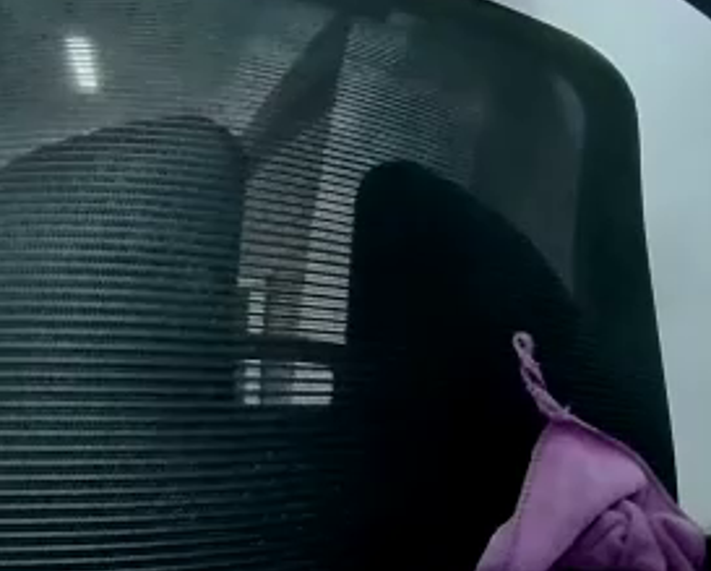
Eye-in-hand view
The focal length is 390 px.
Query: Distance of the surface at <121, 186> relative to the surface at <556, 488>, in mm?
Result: approximately 224 mm
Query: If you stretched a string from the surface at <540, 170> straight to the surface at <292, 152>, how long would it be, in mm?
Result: approximately 158 mm
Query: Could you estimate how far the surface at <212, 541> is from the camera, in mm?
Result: approximately 132 mm
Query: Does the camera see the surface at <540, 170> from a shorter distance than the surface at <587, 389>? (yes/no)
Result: no
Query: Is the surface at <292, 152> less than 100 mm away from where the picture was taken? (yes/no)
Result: no
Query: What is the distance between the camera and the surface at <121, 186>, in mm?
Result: approximately 170 mm
